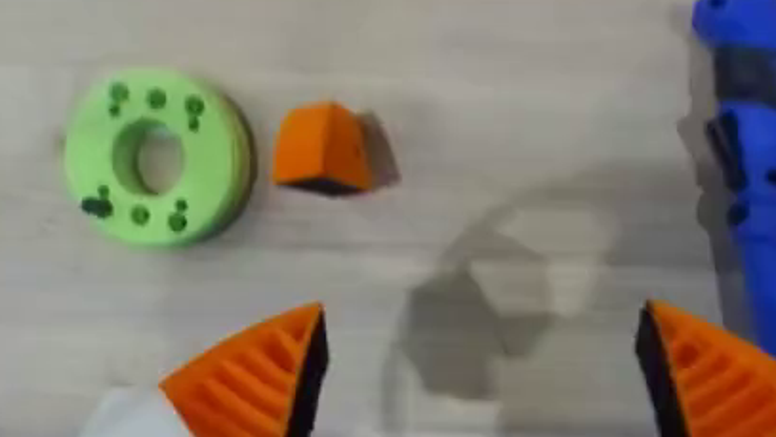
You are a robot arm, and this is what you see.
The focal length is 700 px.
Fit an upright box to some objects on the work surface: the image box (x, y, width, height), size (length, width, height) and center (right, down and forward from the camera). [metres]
- orange plastic block: [273, 101, 101, 94]; [0.037, 0.026, 0.086]; [-0.024, -0.027, 0.319] m
- green ring: [65, 69, 187, 177]; [0.091, 0.083, 0.022]; [-0.109, -0.027, 0.369] m

